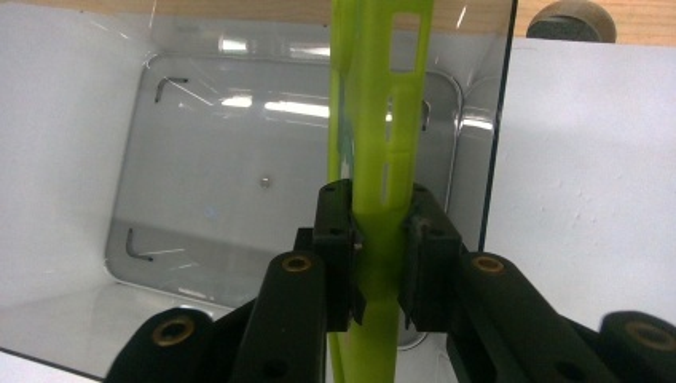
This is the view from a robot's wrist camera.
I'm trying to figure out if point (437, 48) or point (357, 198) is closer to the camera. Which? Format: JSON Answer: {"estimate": "point (357, 198)"}
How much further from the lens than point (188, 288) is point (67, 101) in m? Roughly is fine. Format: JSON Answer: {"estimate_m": 0.04}
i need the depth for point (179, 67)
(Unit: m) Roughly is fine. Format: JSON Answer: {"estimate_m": 0.25}
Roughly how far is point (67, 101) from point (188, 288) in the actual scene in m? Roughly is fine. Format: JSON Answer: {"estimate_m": 0.18}
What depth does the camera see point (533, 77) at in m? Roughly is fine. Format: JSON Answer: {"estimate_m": 0.20}
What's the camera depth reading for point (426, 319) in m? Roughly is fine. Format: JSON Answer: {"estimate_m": 0.08}
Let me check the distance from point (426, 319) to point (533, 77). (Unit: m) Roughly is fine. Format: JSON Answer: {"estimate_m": 0.18}
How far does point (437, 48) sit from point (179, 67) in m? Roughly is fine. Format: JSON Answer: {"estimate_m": 0.18}
